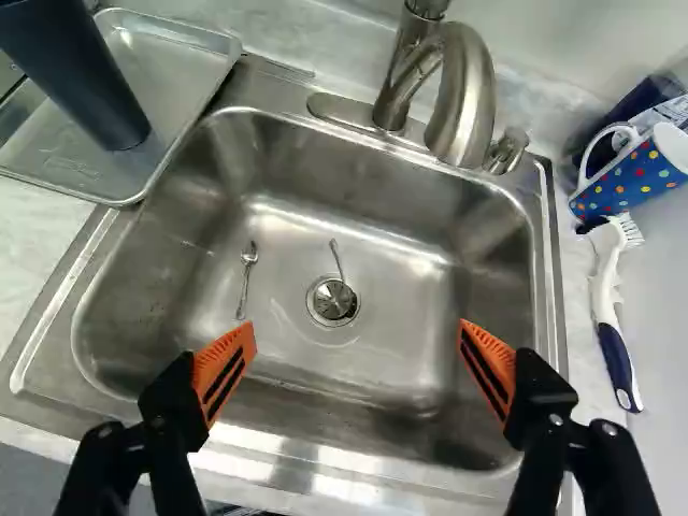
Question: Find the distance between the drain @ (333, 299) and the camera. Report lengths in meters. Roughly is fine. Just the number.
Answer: 0.54

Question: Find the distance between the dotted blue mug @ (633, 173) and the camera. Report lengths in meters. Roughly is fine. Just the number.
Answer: 0.34

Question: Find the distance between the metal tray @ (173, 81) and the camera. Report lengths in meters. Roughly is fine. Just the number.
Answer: 0.39

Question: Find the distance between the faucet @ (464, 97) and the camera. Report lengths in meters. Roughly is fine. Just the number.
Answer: 0.19

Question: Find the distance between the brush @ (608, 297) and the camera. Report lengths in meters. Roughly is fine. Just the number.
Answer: 0.37

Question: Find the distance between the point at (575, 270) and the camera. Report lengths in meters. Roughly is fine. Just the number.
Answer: 0.40

